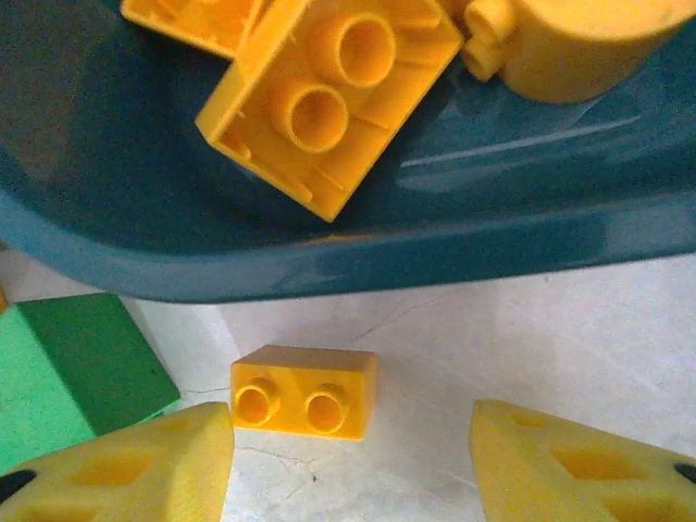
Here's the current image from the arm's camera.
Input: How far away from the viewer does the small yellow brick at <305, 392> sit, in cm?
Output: 9.5 cm
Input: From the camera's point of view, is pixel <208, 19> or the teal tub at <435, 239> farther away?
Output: Pixel <208, 19>
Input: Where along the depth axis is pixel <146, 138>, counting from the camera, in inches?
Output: 3.7 in
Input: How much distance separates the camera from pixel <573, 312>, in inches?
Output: 4.0 in
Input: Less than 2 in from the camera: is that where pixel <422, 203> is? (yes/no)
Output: No
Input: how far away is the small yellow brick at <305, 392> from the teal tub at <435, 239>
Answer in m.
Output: 0.064 m
